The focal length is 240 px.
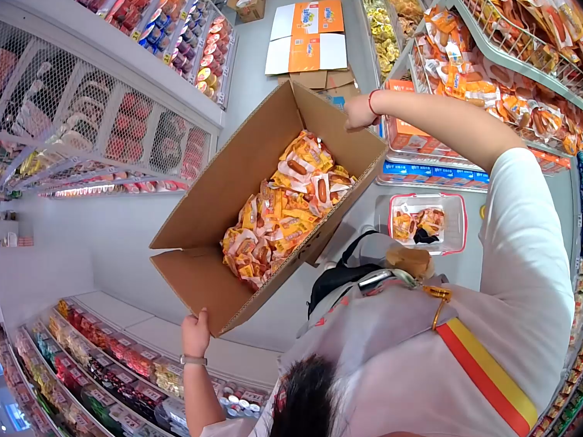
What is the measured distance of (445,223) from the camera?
120.9cm

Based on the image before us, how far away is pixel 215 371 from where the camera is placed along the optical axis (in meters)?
1.15

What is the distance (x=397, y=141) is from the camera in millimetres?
776

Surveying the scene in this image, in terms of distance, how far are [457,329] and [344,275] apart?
40.5 cm

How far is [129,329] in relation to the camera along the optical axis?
54.98 inches

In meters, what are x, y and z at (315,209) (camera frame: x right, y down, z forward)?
(0.074, -0.029, 0.735)

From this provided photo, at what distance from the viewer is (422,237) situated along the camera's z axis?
1.24 m

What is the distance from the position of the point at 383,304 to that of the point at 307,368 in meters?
0.12

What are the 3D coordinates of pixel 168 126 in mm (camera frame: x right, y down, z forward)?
(-662, -504, 1095)

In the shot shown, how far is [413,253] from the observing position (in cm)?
49.8

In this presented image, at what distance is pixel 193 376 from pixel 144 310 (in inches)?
77.51

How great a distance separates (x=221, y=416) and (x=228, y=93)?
185.0 centimetres

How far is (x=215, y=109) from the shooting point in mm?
1479

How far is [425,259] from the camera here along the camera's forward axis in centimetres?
48.1

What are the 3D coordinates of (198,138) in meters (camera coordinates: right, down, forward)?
(-0.600, -0.521, 1.397)

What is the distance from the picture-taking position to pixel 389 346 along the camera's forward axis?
0.20 metres

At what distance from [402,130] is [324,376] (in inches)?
29.01

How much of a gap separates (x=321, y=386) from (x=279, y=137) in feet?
1.96
